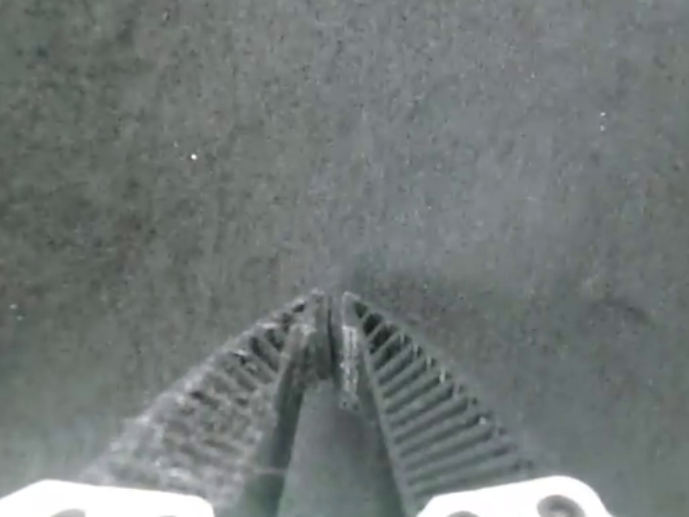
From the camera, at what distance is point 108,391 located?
0.14 meters

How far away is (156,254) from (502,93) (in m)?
0.09

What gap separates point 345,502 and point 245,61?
103mm

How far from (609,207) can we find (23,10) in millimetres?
143

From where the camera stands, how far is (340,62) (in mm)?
141

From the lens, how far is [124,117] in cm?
13.9

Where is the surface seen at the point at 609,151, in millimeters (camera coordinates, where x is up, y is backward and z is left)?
(26, -146, -65)

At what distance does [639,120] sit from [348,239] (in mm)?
78

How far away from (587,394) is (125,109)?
12.7 centimetres

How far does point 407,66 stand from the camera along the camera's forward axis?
0.14 metres

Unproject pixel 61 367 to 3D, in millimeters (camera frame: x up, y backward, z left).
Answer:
(-23, -137, 61)

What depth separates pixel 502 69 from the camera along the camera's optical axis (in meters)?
0.14

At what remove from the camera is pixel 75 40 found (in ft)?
0.45

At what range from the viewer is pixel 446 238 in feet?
0.47

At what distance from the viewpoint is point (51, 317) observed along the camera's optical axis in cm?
13.7

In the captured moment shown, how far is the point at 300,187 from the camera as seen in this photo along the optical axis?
141 mm

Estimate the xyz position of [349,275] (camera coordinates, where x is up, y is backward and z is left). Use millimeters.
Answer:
(-4, -142, -1)
